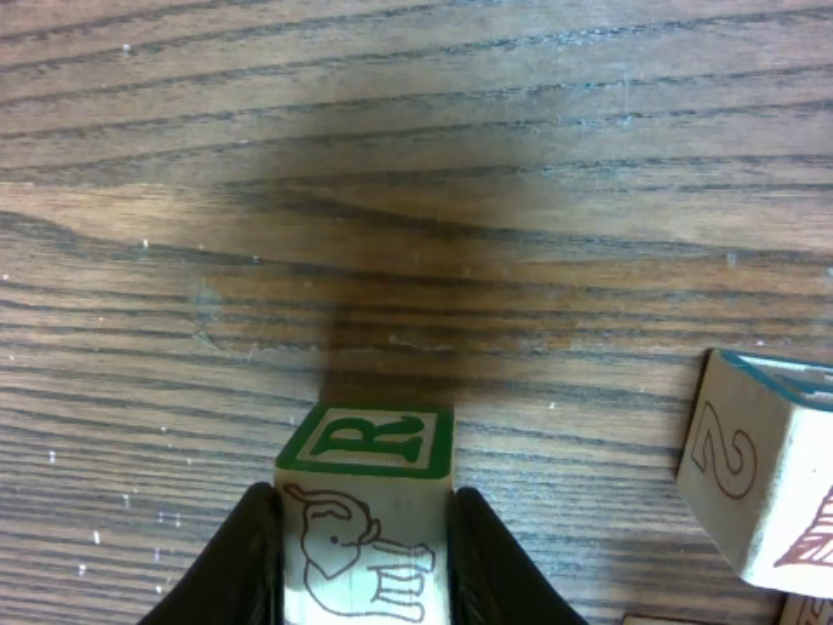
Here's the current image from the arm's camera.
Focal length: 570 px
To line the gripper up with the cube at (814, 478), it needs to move 64 millimeters to the right.
